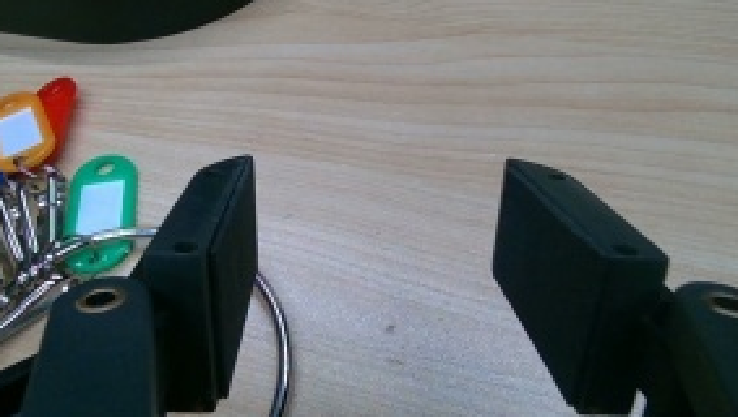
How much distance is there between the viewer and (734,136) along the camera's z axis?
7.59 inches

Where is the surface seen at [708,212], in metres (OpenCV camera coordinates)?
(0.100, 0.001, 0.175)

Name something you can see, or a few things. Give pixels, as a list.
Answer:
- ring [267,350]

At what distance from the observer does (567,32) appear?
22.9 centimetres

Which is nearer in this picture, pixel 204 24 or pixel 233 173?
pixel 233 173

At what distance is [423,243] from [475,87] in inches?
2.86

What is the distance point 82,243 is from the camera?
6.37 inches

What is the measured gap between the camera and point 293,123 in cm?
20.1

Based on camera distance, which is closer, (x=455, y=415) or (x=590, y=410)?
(x=590, y=410)

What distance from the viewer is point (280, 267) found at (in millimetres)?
165

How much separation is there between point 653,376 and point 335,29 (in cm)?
19.3

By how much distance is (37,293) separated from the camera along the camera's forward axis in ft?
0.491

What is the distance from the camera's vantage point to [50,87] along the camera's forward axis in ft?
0.675

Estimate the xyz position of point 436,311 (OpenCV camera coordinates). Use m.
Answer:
(0.018, 0.028, 0.156)

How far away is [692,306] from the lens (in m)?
0.070

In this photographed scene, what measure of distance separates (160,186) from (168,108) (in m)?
0.039

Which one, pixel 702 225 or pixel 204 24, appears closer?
pixel 702 225

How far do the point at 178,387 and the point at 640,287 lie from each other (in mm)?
62
